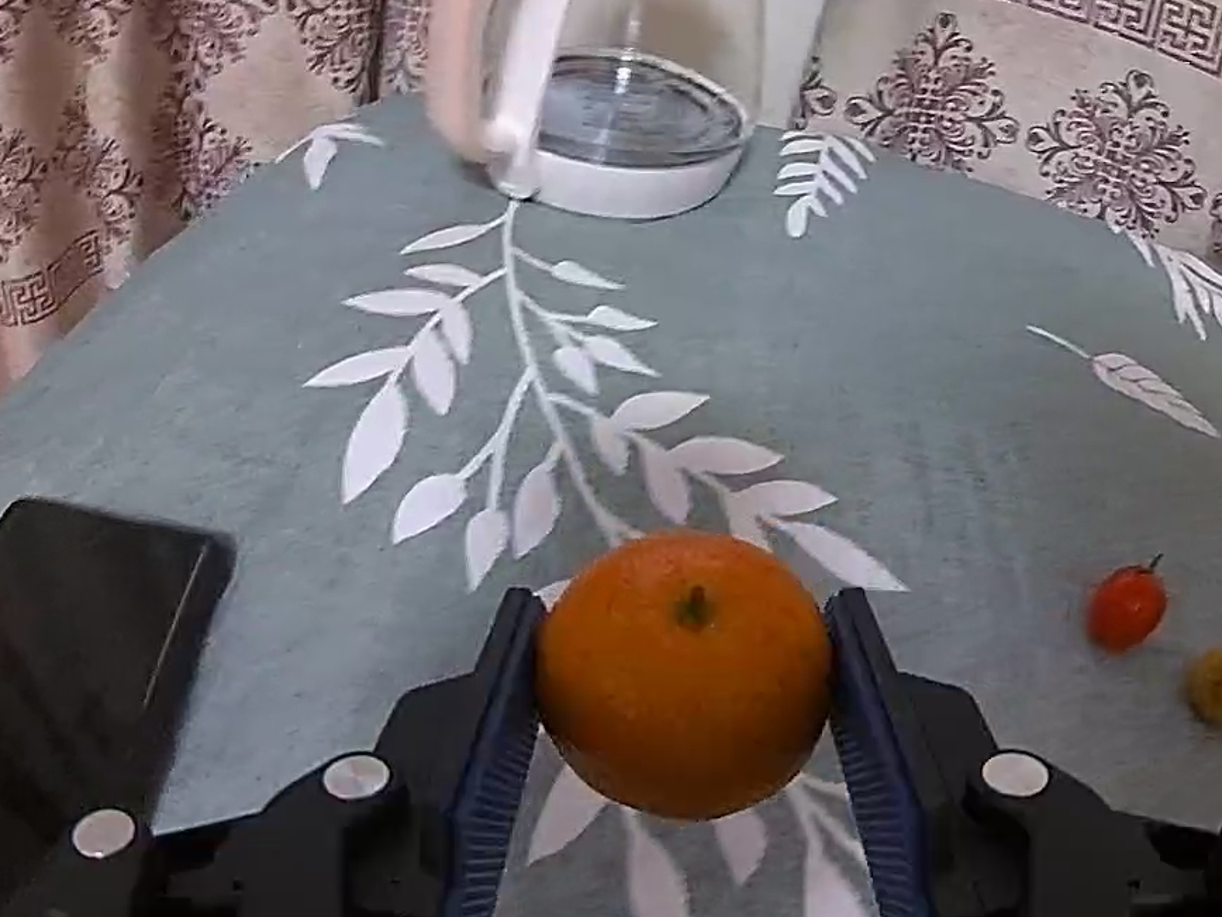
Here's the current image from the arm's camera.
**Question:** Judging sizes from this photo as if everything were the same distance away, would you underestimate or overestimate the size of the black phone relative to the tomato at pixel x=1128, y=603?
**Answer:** Overestimate.

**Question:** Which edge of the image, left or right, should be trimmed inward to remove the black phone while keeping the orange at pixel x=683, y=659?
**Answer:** Left.

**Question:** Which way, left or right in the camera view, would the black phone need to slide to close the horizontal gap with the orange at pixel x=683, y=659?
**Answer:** Right.

